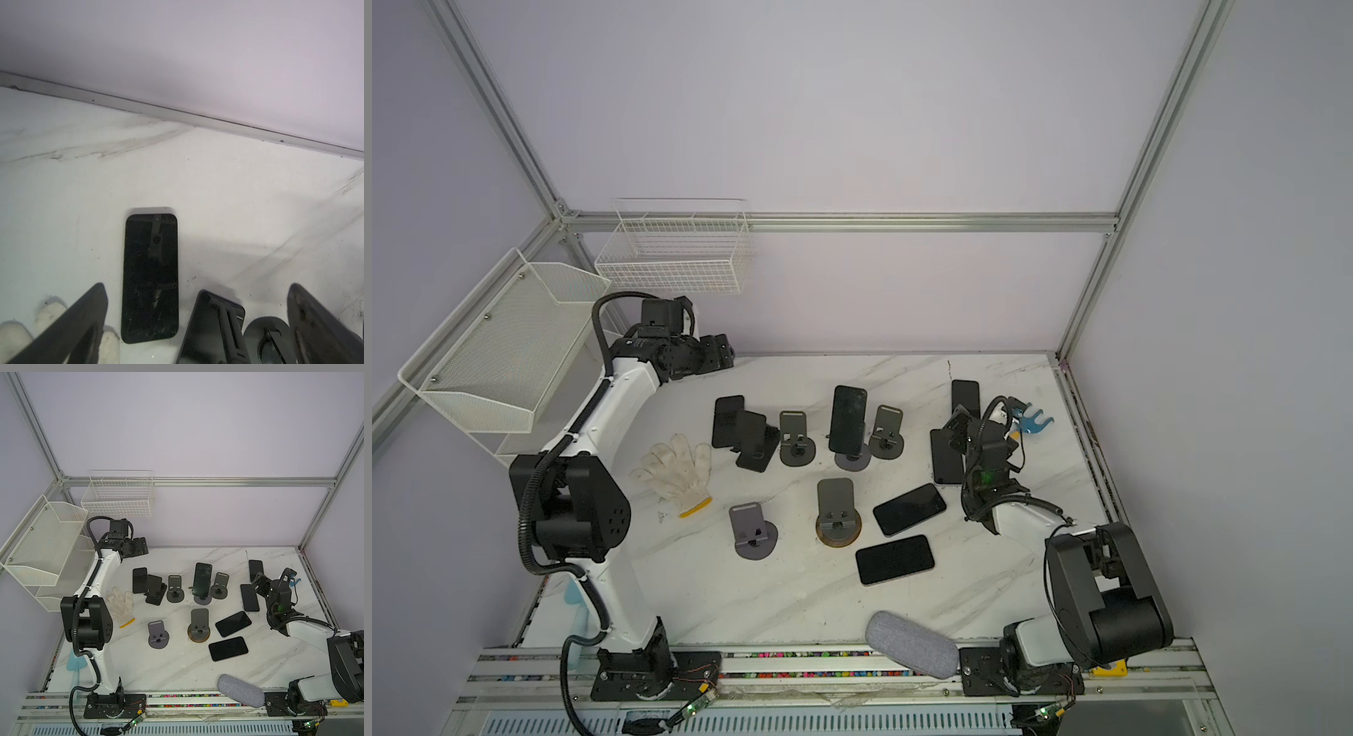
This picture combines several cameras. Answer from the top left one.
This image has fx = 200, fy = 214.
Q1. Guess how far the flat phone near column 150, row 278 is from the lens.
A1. ~273 millimetres

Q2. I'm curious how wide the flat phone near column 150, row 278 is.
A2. ~72 millimetres

